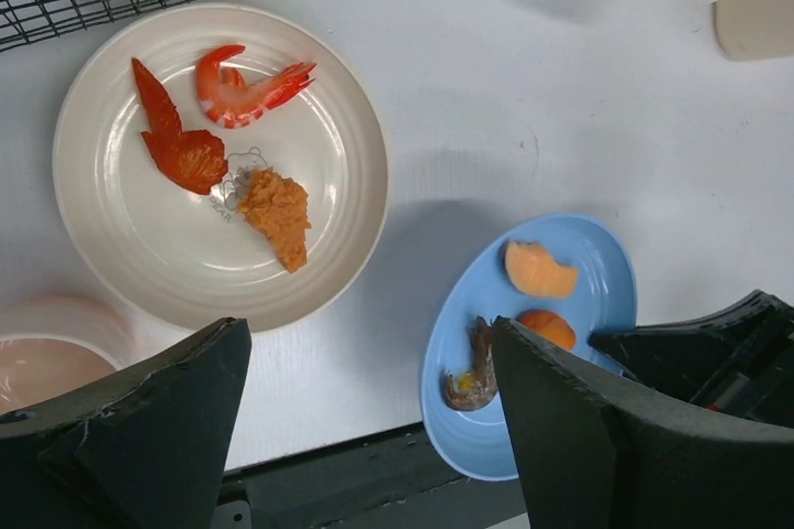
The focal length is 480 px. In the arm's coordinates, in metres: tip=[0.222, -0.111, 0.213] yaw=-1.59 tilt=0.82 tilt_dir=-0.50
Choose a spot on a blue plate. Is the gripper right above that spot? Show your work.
Blue plate: at (469, 435)
Spot straight below the gripper: (245, 253)
Offset right in the picture ≈ 0.130 m
Offset up in the picture ≈ -0.125 m
Picture right, in the arm's axes = (cos(yaw), sin(yaw)) = (cos(-1.59), sin(-1.59)) = (-0.019, -1.000)
Picture up, in the arm's axes = (-sin(yaw), cos(yaw)) = (1.000, -0.019)
Move = offset right × picture right + offset up × picture up = 0.130 × (-0.019, -1.000) + (-0.125) × (1.000, -0.019) = (-0.127, -0.128) m
Goal = tip + move = (0.222, -0.111) + (-0.127, -0.128) = (0.095, -0.239) m
Distance to move = √((-0.127)² + (-0.128)²) = 0.180 m
Lined up (within 0.02 m)? 0.180 ≥ 0.02, so no
